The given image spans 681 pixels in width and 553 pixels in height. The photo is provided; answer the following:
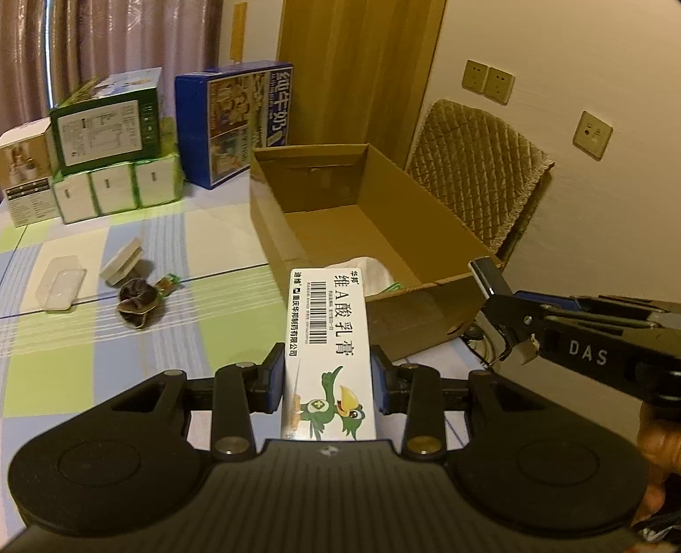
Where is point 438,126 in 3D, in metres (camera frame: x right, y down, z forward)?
(0.289, -0.435, 0.855)

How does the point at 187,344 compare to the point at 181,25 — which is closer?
the point at 187,344

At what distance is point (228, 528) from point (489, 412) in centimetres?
6.4

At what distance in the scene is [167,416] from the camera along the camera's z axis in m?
0.068

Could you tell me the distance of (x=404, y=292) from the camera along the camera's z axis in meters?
0.286

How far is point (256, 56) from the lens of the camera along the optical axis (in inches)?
30.52

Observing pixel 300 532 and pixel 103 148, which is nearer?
pixel 300 532

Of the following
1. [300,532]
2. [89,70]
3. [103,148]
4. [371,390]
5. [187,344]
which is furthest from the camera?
[89,70]

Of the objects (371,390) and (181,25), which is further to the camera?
(181,25)

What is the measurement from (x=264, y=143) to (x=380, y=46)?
448mm

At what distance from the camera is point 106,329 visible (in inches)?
13.36

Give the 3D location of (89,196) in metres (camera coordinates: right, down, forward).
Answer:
(-0.451, -0.143, 0.452)

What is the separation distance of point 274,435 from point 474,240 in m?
0.316

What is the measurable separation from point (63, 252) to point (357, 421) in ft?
1.850

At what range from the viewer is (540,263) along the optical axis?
0.752 meters

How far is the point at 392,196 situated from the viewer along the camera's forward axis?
1.716 ft

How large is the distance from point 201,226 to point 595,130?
0.847m

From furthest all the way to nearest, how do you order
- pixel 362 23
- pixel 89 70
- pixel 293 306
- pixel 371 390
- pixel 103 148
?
pixel 89 70 → pixel 362 23 → pixel 103 148 → pixel 293 306 → pixel 371 390

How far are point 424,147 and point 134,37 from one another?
1.276m

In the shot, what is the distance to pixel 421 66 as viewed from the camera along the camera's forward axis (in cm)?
85.0

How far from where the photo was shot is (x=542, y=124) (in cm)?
63.4

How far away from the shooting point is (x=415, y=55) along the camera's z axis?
81.7 centimetres

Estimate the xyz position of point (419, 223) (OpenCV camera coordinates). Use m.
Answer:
(0.117, -0.079, 0.476)
